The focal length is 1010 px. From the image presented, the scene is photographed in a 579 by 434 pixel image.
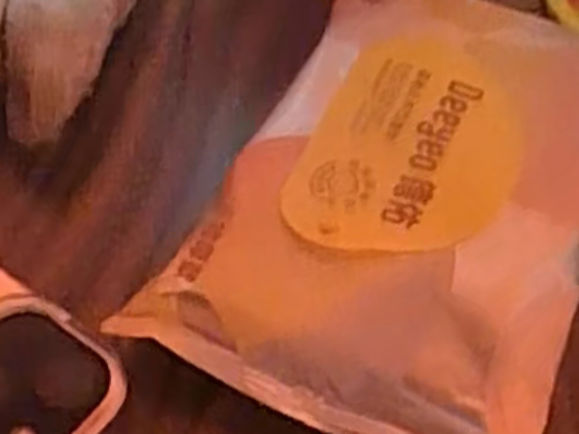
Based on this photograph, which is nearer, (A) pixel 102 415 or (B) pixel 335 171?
(A) pixel 102 415

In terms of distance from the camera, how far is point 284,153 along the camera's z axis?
22.9cm

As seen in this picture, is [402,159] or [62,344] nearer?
[62,344]

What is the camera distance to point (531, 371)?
0.20m

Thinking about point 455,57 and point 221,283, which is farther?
point 455,57

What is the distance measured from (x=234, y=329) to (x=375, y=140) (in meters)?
0.06

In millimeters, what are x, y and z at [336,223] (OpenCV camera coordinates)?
(10, 1, 215)

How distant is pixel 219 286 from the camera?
20.9cm

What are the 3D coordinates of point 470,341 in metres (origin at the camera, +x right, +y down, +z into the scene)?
(0.036, 0.025, 0.202)

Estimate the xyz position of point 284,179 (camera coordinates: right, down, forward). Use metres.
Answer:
(-0.001, -0.008, 0.224)

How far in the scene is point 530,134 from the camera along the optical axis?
0.23m

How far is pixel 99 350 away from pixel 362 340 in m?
0.05

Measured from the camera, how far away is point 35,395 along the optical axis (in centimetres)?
19.8

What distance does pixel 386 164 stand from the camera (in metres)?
0.23

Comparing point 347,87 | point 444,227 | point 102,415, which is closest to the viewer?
point 102,415

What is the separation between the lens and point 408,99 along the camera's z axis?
0.24 meters

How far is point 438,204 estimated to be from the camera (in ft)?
0.72

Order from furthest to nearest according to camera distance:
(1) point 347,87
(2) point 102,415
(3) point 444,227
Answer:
(1) point 347,87
(3) point 444,227
(2) point 102,415

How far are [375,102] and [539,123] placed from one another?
0.124 ft

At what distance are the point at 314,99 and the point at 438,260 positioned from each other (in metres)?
0.05

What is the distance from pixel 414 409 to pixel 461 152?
6.1 centimetres

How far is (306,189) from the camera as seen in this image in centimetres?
22.3

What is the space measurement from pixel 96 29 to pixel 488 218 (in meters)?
0.10
